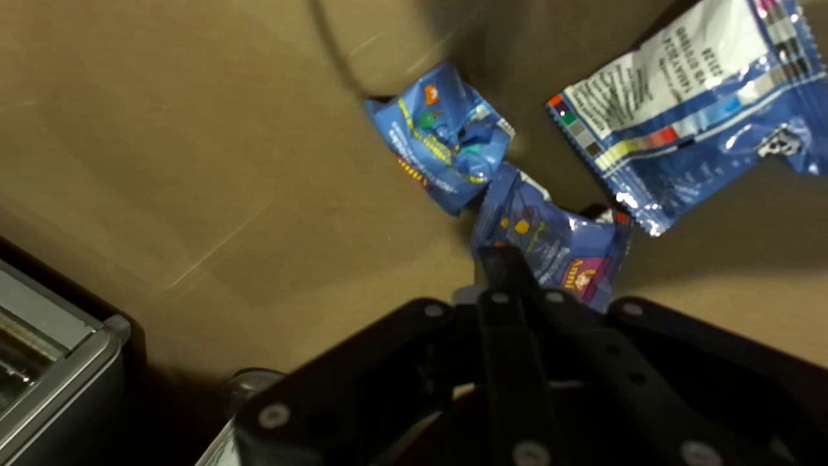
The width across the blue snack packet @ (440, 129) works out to 52 millimetres.
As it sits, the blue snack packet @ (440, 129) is 18 millimetres tall.
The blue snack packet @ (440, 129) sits 201 millimetres from the camera.
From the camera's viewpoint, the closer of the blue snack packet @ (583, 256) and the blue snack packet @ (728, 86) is the blue snack packet @ (728, 86).
